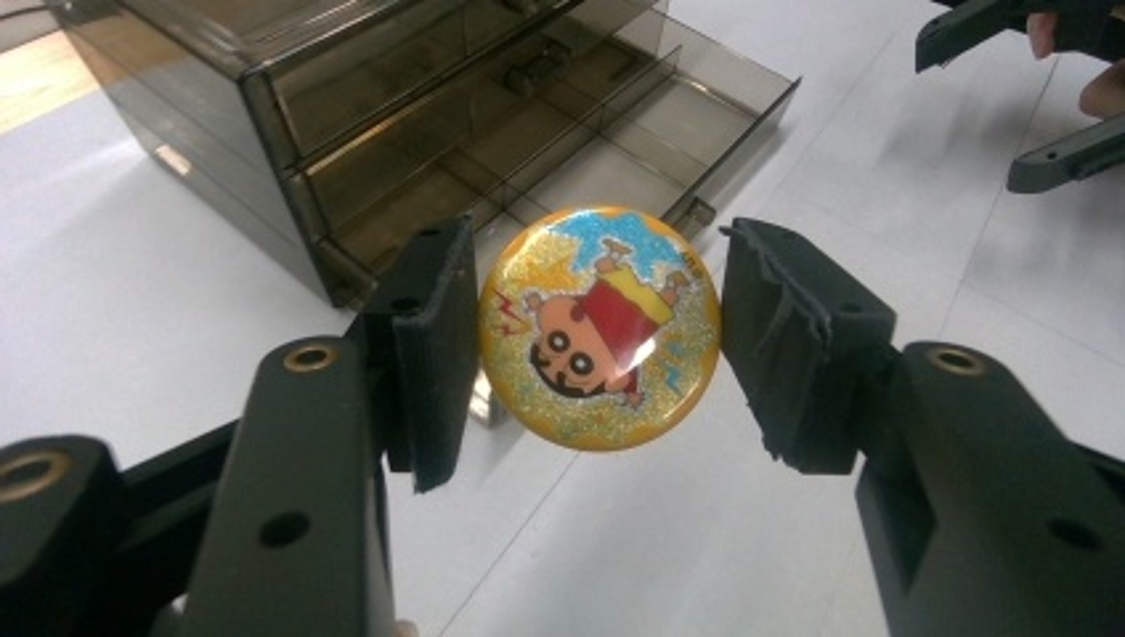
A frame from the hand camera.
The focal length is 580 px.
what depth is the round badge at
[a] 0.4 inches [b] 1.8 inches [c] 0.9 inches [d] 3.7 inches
d
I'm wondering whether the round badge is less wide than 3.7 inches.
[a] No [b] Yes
b
